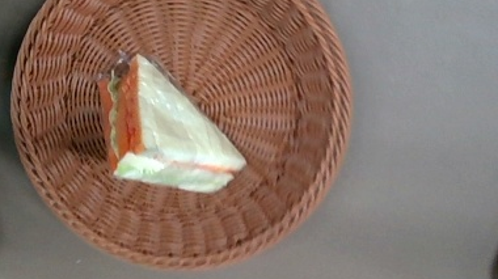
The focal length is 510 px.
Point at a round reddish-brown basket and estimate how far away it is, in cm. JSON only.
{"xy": [184, 244], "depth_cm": 48.7}
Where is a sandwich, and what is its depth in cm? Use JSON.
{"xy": [164, 132], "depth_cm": 39.1}
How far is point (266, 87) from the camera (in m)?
0.47
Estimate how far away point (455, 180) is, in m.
0.51
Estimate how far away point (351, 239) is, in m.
0.53
